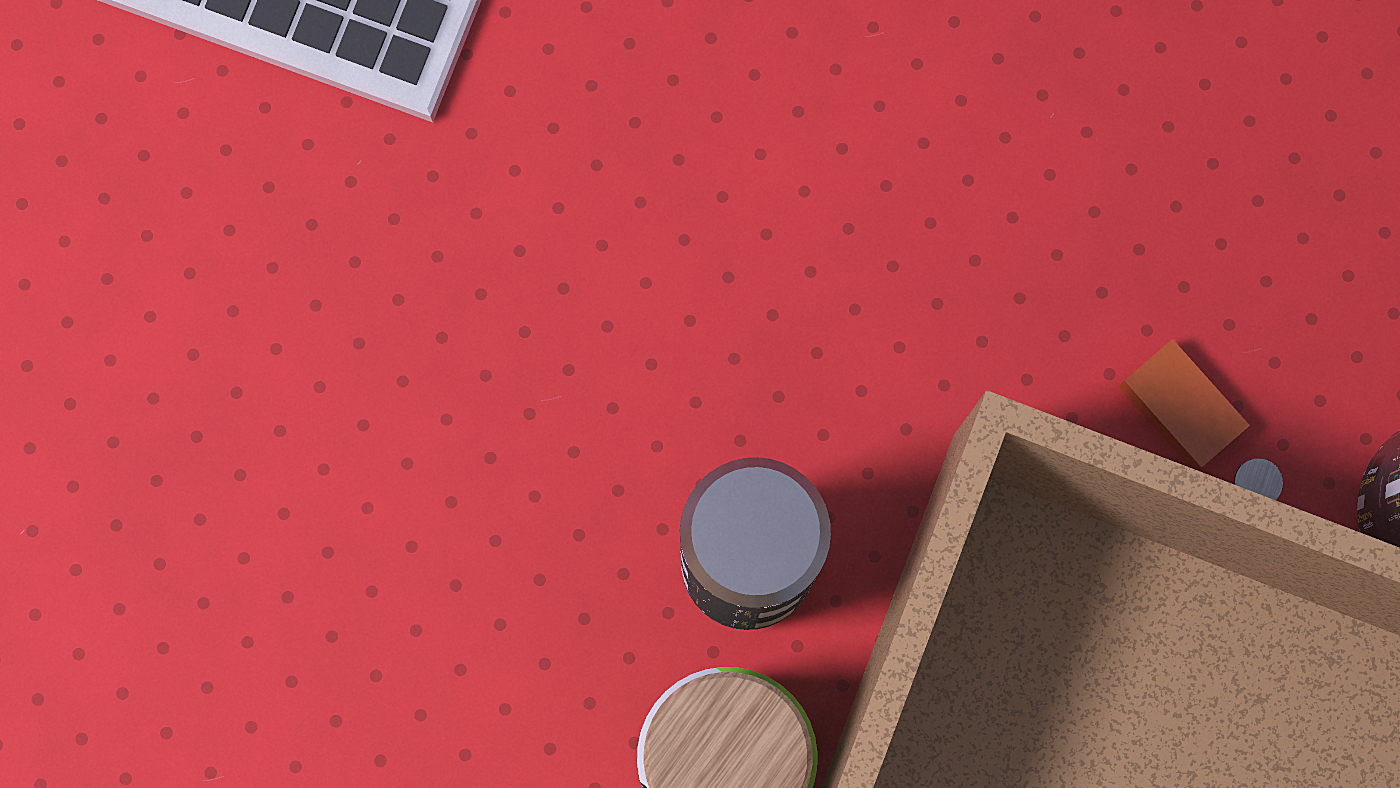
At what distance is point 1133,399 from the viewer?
3.472ft

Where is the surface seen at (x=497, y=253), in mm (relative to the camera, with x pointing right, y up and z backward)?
(-82, 57, -1072)

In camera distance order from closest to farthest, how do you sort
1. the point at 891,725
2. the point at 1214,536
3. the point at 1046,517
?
the point at 891,725 < the point at 1214,536 < the point at 1046,517

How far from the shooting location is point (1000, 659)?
41.13 inches

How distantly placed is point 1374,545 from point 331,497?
1.332ft

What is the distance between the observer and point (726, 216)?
3.525 feet

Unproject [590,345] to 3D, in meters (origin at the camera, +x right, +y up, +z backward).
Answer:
(-0.044, 0.020, -1.066)

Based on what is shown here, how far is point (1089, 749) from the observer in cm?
104.0

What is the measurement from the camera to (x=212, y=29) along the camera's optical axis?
1.071 metres

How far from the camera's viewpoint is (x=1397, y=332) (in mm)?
1068

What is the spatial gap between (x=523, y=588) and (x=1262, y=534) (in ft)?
0.963

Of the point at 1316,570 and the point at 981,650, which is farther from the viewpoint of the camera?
the point at 981,650

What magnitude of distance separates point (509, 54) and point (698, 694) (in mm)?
294

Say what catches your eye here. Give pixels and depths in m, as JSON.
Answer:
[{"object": "can", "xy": [752, 542], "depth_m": 0.920}]

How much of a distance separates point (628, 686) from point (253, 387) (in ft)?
0.635

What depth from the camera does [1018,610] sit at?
1.048 m

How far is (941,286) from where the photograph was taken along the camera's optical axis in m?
1.070

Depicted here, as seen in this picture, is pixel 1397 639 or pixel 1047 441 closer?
pixel 1047 441
